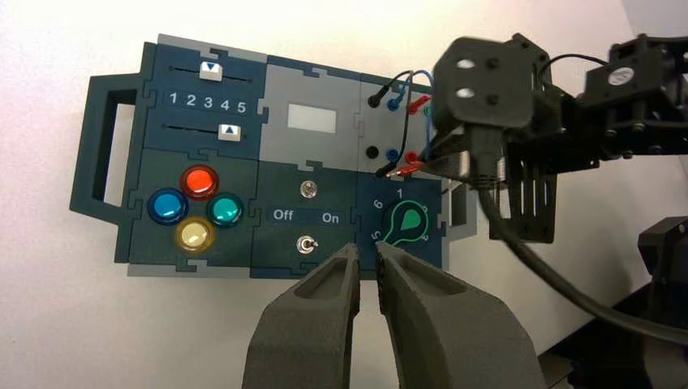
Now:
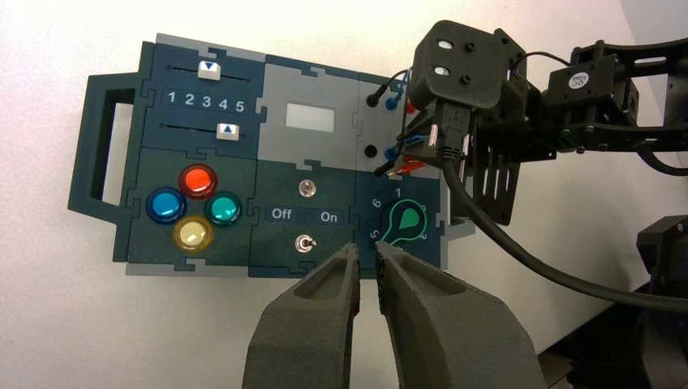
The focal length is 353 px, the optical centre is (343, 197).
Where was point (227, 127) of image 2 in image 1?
[229, 128]
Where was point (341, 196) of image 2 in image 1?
[343, 197]
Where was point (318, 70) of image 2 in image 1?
[320, 70]
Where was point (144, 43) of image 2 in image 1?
[146, 44]
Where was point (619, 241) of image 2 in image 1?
[620, 242]
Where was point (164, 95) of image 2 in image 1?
[165, 96]
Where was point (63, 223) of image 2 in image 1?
[64, 223]
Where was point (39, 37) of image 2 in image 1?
[40, 37]
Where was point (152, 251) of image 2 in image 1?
[154, 252]
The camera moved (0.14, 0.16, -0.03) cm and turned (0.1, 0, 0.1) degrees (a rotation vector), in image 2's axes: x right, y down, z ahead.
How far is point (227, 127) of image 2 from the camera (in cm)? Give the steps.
Same point in image 1: (229, 128)
Lens distortion: small
With the camera's turn undone = (229, 128) rotated by (-0.1, 0, -0.1) degrees = (229, 129)
Disparity in x = 229 − 227 = 2 px, too small to triangulate
Depth by eye ≈ 31.4 cm
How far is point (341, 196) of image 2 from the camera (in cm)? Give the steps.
Same point in image 1: (343, 197)
Lens distortion: small
With the camera's turn undone = (343, 197) rotated by (-0.1, 0, -0.1) degrees = (343, 198)
Disparity in x = 343 − 341 = 2 px, too small to triangulate
Depth by eye ≈ 35.3 cm
